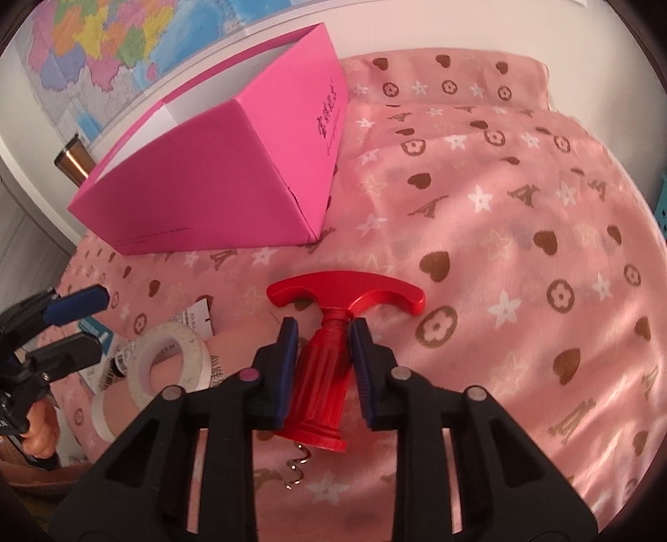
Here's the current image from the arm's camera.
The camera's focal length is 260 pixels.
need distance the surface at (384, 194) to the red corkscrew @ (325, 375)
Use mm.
125 millimeters.
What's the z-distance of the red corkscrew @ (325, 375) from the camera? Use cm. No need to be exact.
10 centimeters.
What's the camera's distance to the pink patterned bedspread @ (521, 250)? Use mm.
115 millimeters.
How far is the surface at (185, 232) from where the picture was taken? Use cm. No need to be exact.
18 centimeters.
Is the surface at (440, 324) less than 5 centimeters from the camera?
No.
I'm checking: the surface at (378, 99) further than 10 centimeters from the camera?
Yes.
